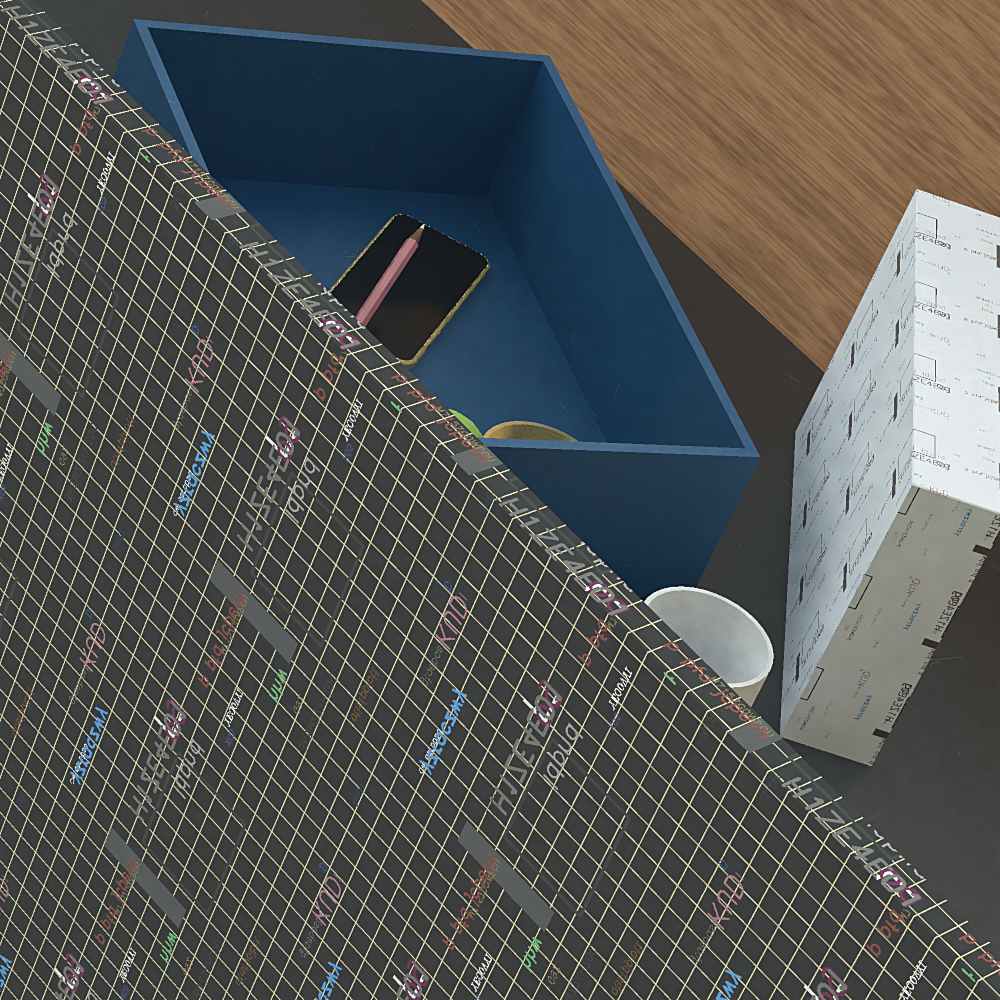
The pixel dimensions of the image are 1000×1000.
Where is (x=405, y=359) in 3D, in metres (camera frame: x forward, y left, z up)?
(2.687, 0.061, 0.090)

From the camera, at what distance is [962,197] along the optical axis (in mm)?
3083

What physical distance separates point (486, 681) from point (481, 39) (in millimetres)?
1735

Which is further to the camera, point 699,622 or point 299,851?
point 699,622

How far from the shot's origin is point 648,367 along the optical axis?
2.660 m

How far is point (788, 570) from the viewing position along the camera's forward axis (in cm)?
267.3

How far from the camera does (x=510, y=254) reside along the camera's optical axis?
2830mm

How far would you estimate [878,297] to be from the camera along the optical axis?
8.769ft

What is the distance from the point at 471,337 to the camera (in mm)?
2744

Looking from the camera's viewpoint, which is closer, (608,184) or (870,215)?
(608,184)

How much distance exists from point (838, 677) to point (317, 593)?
79.0 cm

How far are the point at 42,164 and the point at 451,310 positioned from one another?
92.5 centimetres

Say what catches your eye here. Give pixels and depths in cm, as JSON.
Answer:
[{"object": "phone", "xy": [414, 289], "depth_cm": 274.8}]

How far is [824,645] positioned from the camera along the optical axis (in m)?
2.506

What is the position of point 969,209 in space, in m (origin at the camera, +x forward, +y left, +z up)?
(2.668, -0.299, 0.185)

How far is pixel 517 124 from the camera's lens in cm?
283.4

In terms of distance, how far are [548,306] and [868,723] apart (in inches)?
16.24

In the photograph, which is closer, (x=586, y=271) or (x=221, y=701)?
(x=221, y=701)
